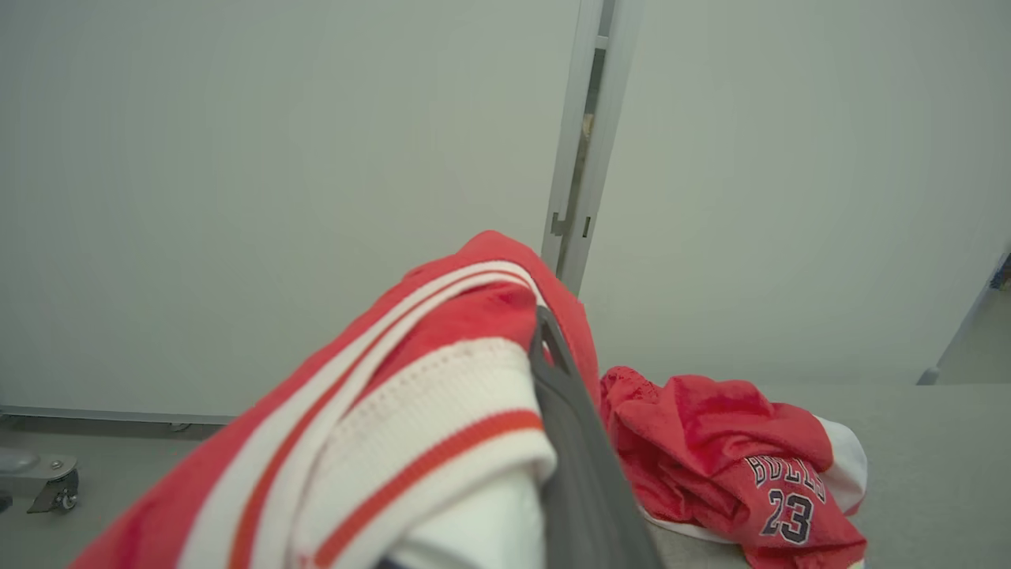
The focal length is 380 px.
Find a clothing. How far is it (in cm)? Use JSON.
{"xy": [746, 471], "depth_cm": 26.4}
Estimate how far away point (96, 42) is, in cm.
46.2
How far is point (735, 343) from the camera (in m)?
0.800
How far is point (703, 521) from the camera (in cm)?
27.8
